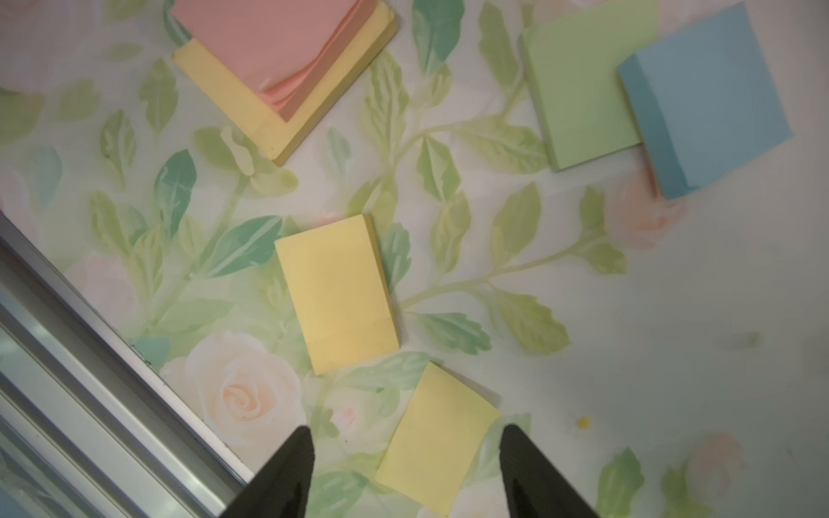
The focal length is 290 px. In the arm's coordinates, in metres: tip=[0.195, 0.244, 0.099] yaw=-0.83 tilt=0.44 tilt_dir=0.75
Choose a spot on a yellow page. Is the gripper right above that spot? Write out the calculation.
Yellow page: pixel (277, 135)
Where the gripper would land: (409, 353)
Error right in the picture ≈ -0.078 m
Error up in the picture ≈ 0.121 m
Picture right, in the arm's axes = (cos(yaw), sin(yaw)) = (cos(-0.83), sin(-0.83)) = (0.675, -0.738)
Picture up, in the arm's axes = (-sin(yaw), cos(yaw)) = (0.738, 0.675)
Move = error right * picture right + error up * picture up = -0.078 * (0.675, -0.738) + 0.121 * (0.738, 0.675) = (0.037, 0.139) m
Target = tip + move = (0.195, 0.244) + (0.037, 0.139) = (0.232, 0.383) m
Length of the move = sqrt(0.037^2 + 0.139^2) = 0.144 m
Lined up (within 0.02 m)? 0.144 >= 0.02, so no
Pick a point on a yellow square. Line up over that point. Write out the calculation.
Yellow square: pixel (447, 419)
Where the gripper would land: (409, 353)
Error right in the picture ≈ 0.024 m
Error up in the picture ≈ -0.039 m
Picture right, in the arm's axes = (cos(yaw), sin(yaw)) = (cos(-0.83), sin(-0.83)) = (0.675, -0.738)
Picture up, in the arm's axes = (-sin(yaw), cos(yaw)) = (0.738, 0.675)
Move = error right * picture right + error up * picture up = 0.024 * (0.675, -0.738) + (-0.039) * (0.738, 0.675) = (-0.013, -0.044) m
Target = tip + move = (0.195, 0.244) + (-0.013, -0.044) = (0.182, 0.200) m
Length of the move = sqrt((-0.013)^2 + (-0.044)^2) = 0.046 m
Lined up already (within 0.02 m)? 0.046 >= 0.02, so no
